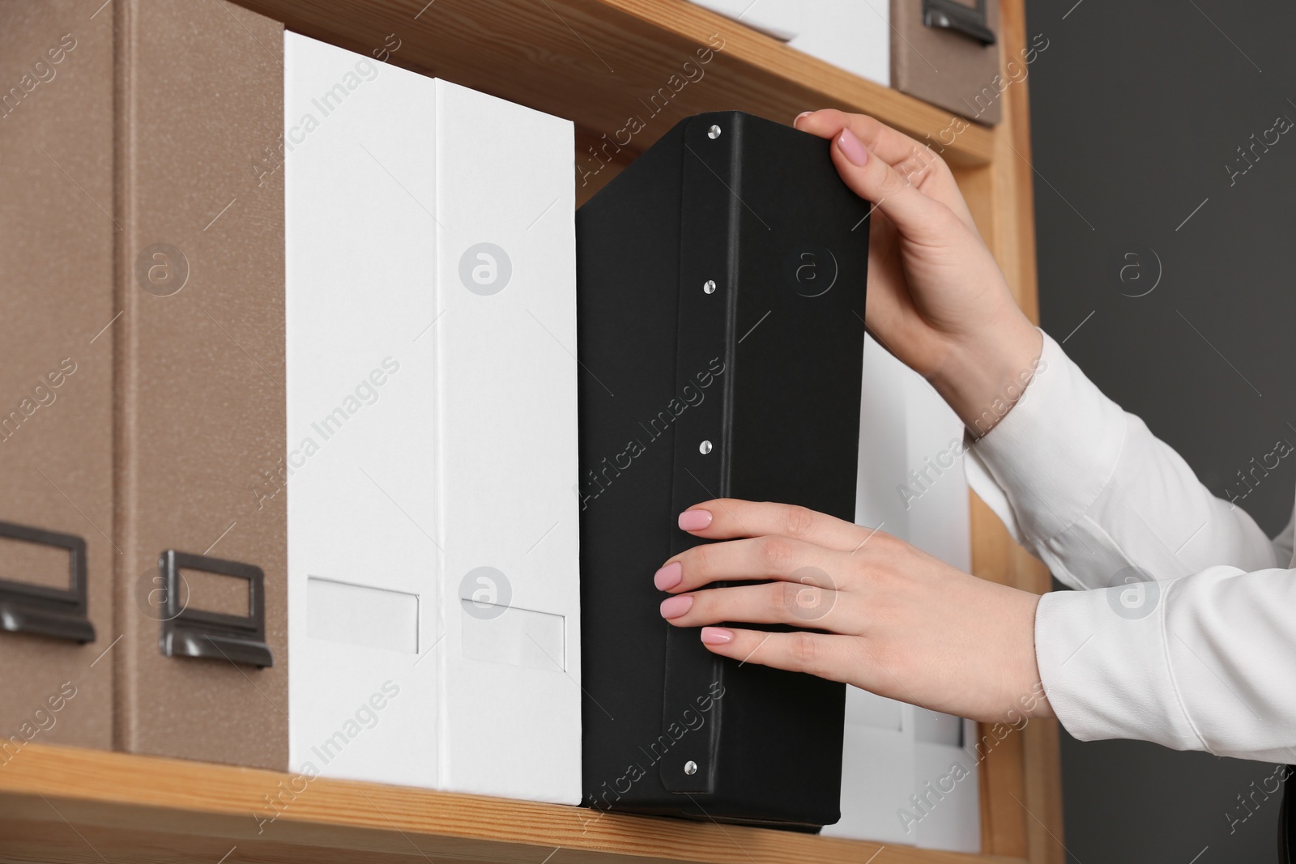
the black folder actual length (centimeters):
31.3
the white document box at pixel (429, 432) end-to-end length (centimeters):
30.7
